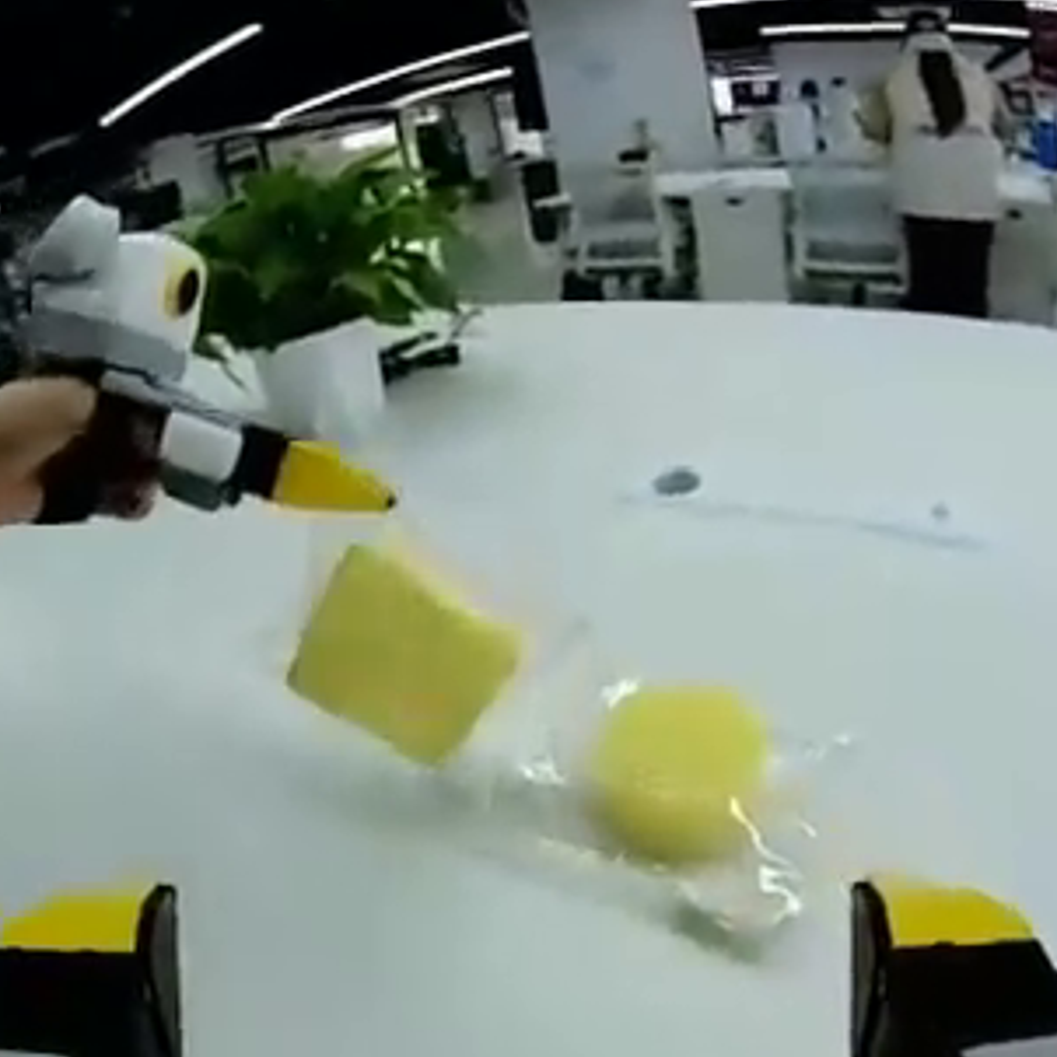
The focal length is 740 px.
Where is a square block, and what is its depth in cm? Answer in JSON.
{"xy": [404, 649], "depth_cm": 31.6}
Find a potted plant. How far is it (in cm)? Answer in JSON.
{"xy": [316, 250], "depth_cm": 70.9}
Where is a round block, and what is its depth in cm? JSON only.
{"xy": [677, 768], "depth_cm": 29.9}
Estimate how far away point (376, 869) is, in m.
0.327
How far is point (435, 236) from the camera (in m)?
0.775
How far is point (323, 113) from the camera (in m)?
4.794
